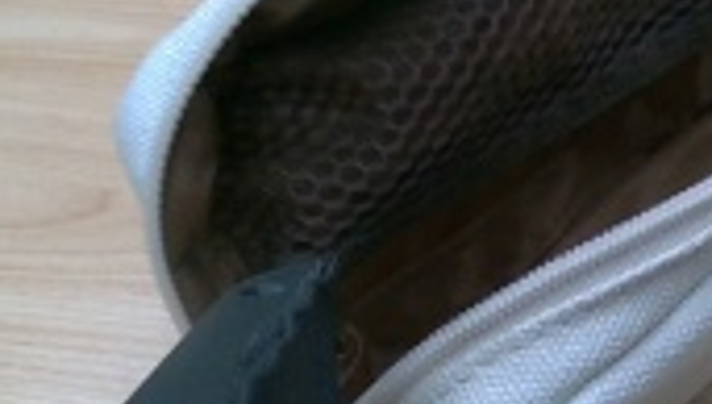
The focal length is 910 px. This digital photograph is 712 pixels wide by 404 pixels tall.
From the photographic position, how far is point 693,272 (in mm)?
107

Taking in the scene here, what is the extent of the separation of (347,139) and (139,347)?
0.379ft

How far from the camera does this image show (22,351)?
0.244m

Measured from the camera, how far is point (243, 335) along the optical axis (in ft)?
0.288

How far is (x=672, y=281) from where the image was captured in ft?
0.350

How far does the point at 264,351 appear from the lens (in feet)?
0.274

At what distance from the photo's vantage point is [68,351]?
0.789ft

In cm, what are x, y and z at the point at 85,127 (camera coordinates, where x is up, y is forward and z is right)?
(2.1, 28.3, -7.5)

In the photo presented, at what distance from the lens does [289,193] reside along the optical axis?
0.134 meters

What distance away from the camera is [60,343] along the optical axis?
24.3cm

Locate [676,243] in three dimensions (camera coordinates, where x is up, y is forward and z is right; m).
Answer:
(-0.005, 0.105, 0.039)

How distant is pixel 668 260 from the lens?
4.14 inches

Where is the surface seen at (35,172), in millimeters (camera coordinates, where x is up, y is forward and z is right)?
(7, 278, -88)
